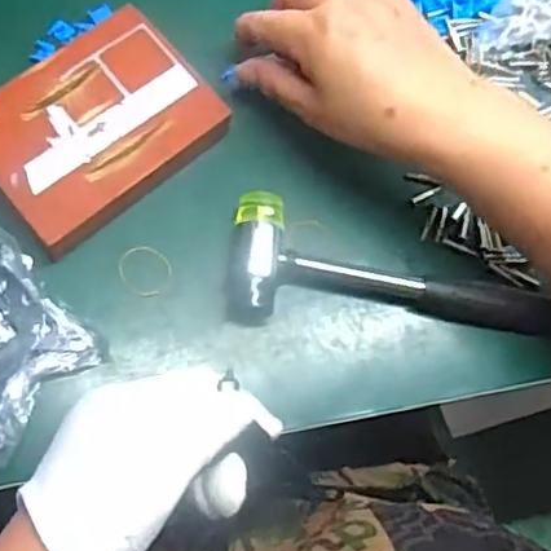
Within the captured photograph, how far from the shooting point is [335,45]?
0.395 metres

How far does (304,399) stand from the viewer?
43.2 centimetres

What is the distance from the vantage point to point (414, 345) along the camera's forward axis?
0.449 meters

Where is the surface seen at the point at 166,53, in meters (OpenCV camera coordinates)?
(-0.069, -0.138, 0.448)

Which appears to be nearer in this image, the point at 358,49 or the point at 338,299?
the point at 358,49

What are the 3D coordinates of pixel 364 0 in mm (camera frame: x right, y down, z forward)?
(48, -156, 422)

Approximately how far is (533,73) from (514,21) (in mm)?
38

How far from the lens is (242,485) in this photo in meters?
0.364

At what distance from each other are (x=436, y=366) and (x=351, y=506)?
114mm

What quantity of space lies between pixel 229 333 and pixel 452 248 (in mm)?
147

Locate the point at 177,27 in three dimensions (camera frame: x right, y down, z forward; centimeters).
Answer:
(-7.0, -17.5, 50.7)

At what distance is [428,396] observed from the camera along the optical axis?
44.3cm

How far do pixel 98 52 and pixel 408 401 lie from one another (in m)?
0.281

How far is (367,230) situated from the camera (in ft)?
1.538

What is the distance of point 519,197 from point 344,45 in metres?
0.119

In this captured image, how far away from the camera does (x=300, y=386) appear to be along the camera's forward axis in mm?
434

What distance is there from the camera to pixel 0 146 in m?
0.414

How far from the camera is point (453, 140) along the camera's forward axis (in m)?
0.392

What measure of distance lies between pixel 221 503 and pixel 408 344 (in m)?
0.154
